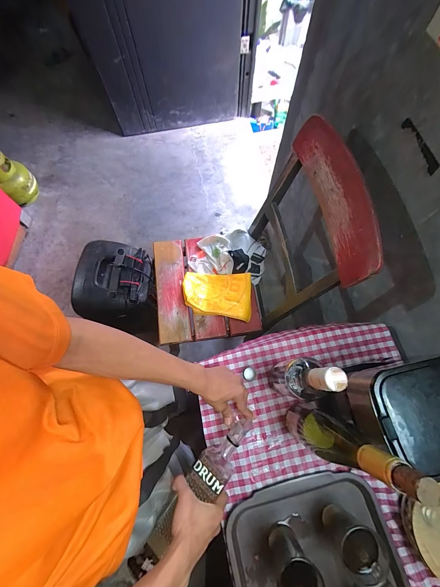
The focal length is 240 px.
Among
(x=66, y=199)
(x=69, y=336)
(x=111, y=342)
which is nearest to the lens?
(x=69, y=336)

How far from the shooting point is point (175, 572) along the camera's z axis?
1.081 feet

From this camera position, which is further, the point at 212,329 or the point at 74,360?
the point at 212,329

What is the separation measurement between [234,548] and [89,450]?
385 millimetres

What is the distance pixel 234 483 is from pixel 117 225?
147.0 cm

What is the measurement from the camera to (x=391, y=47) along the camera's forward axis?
0.451m

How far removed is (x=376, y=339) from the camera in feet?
1.928

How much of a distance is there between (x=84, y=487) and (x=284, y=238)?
69.7 centimetres

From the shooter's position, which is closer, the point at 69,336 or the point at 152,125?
the point at 69,336

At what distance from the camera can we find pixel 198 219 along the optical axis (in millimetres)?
1471

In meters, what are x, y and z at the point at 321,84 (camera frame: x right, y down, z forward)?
(0.279, -0.574, 0.675)

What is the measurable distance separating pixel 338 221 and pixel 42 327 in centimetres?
56.5

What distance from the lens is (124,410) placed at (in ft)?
1.210

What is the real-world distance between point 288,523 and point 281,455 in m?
0.114

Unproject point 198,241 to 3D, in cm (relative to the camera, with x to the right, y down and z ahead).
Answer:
(-8.3, -20.5, 96.1)

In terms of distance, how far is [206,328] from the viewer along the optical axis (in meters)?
0.869

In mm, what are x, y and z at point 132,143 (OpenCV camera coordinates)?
(-584, -992, 1619)

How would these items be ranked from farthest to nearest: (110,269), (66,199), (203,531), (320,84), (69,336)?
(66,199), (110,269), (320,84), (203,531), (69,336)

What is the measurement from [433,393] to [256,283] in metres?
0.639

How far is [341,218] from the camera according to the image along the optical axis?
53.2 centimetres

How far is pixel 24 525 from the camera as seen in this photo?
0.681 ft

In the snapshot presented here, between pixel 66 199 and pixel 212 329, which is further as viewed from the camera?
pixel 66 199

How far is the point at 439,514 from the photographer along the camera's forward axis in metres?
0.424
